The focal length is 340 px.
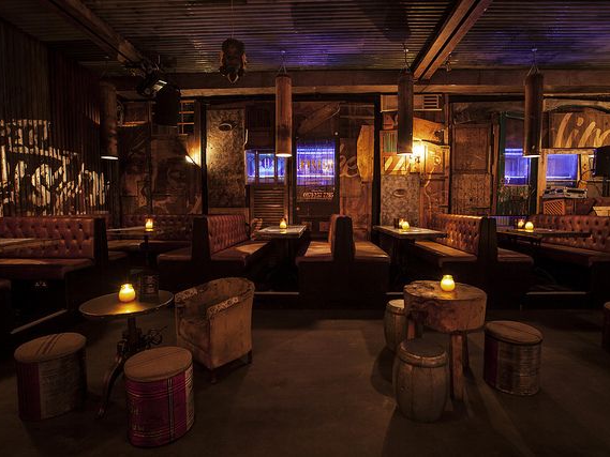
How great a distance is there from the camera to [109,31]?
17.0ft

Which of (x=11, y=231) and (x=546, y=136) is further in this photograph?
(x=546, y=136)

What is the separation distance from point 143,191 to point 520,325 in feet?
24.4

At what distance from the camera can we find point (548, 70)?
6532 millimetres

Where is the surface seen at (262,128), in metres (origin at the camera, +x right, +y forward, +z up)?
(-0.90, 7.34, 2.12)

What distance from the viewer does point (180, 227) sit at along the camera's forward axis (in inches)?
276

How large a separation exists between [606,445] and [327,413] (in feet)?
5.29

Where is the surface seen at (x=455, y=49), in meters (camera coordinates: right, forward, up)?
(2.59, 5.84, 3.08)

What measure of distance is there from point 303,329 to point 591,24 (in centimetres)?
596

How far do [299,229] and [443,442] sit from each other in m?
3.73

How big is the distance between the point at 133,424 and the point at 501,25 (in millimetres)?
6414

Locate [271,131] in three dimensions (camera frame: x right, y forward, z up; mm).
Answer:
(-697, 7319, 2070)

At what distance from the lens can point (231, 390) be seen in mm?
2575

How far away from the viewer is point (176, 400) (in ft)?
6.59

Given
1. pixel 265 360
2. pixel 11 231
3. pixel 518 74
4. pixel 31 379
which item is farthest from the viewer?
pixel 518 74

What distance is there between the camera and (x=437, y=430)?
2.07 metres

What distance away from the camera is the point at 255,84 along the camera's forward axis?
6810 mm

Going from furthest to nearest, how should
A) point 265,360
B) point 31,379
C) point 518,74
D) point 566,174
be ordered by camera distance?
point 566,174 > point 518,74 > point 265,360 > point 31,379

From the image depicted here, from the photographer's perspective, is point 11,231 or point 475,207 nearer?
point 11,231

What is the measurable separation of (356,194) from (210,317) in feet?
17.2

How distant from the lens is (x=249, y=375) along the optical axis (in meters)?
2.80

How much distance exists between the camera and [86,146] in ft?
22.3

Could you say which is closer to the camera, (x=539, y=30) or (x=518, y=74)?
(x=539, y=30)
